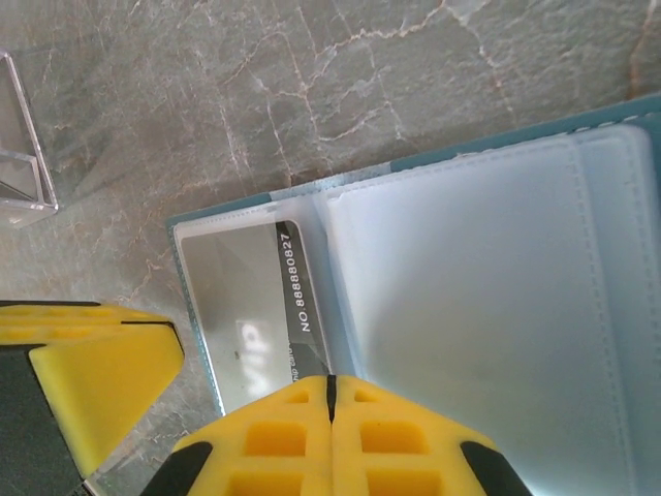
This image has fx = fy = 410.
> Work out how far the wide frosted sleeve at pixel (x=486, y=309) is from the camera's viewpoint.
About 0.079 meters.
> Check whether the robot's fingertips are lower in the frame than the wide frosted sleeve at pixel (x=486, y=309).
Yes.
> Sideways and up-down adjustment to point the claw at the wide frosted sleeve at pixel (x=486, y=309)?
Right 0.030 meters and up 0.026 meters.
